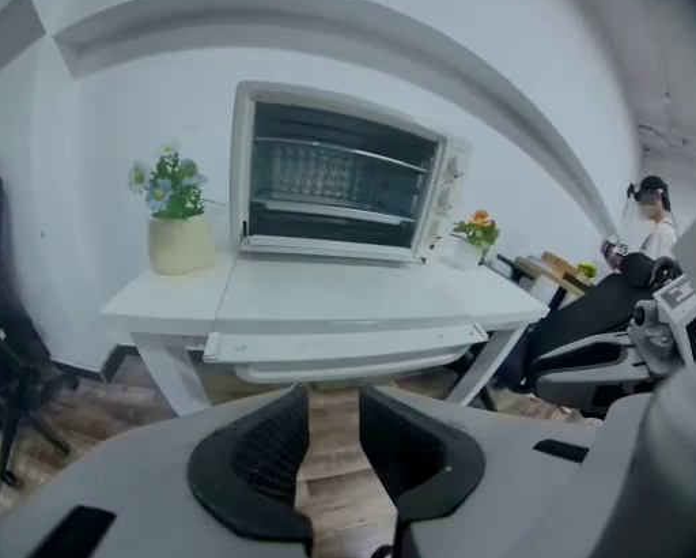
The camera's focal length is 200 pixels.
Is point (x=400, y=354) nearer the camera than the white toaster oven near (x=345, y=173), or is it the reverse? point (x=400, y=354)
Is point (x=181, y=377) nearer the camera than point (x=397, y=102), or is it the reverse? point (x=181, y=377)
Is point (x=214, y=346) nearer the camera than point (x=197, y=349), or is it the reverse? point (x=214, y=346)
